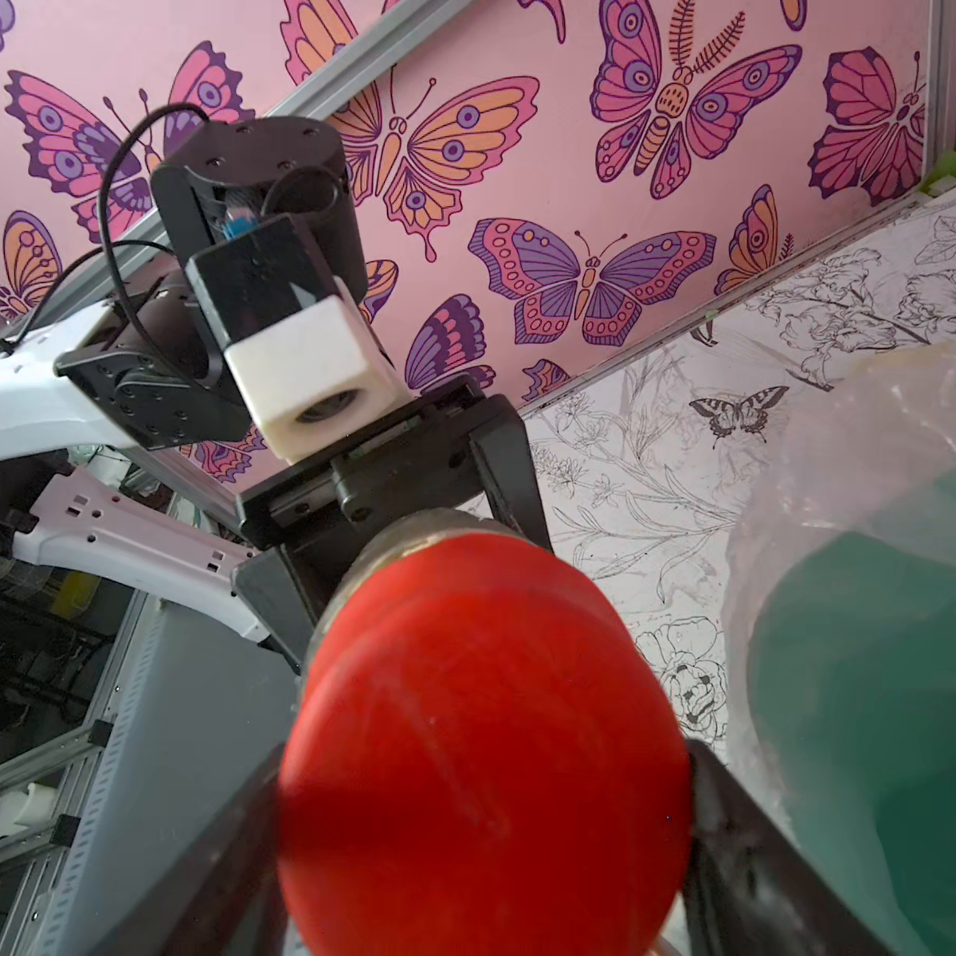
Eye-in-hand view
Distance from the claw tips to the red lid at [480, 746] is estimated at 24 millimetres.
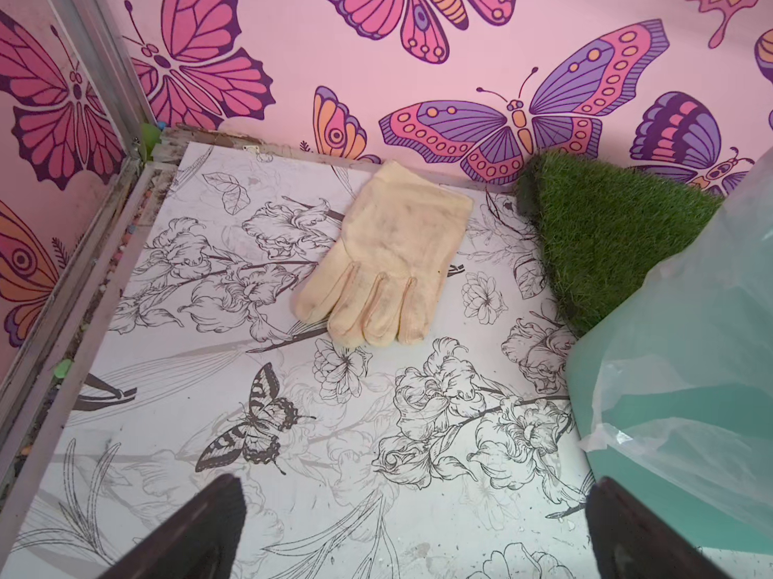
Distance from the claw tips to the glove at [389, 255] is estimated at 317 millimetres.
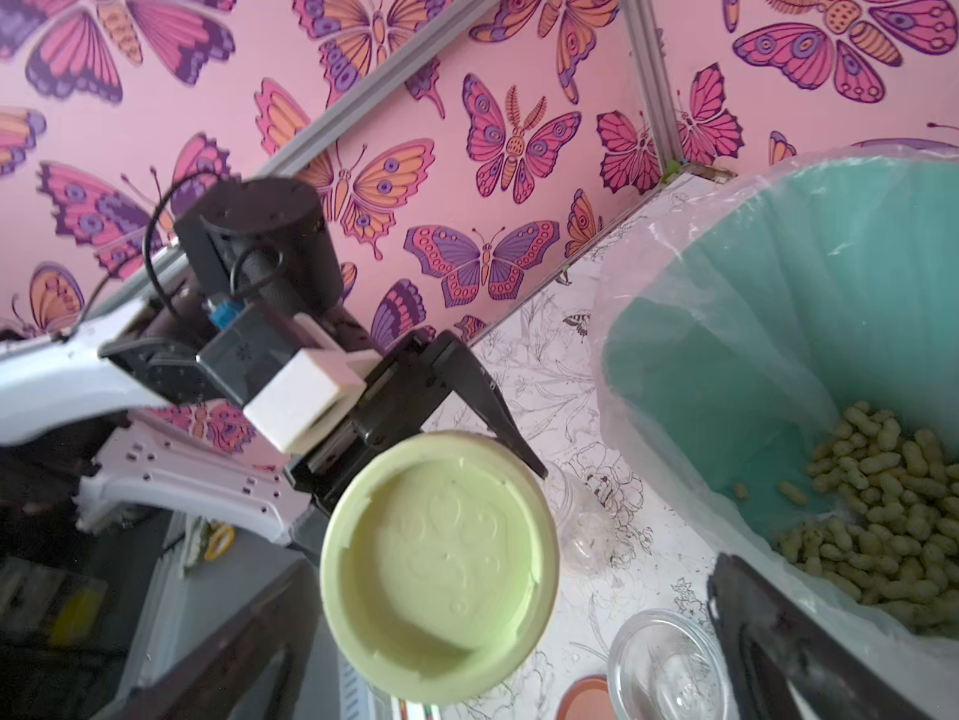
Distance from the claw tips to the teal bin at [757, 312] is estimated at 272 millimetres.
